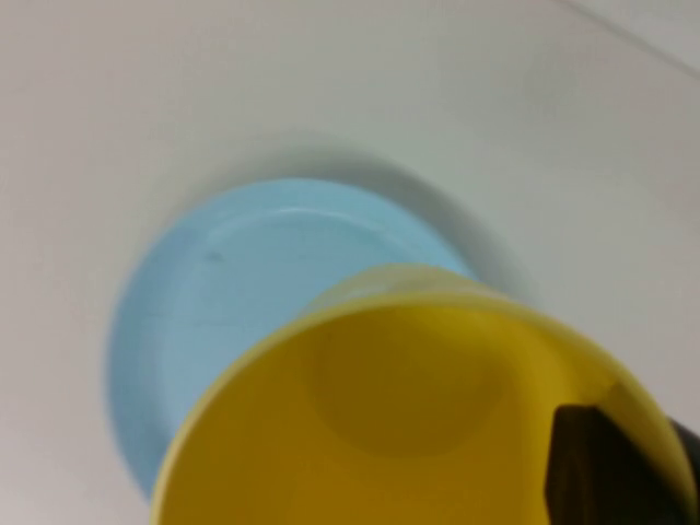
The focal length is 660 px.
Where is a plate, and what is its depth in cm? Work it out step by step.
Position in the image: (230, 283)
Opposite edges: (108, 394), (395, 203)
Apparent span = √((395 - 108)² + (394 - 203)²) = 345 px
Actual span ≈ 16.9 cm
Depth = focal length · actual span / apparent span = 660 · 16.9 / 345 = 32.3 cm
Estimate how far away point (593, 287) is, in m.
0.316
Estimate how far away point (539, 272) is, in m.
0.320
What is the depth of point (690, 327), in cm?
31.0
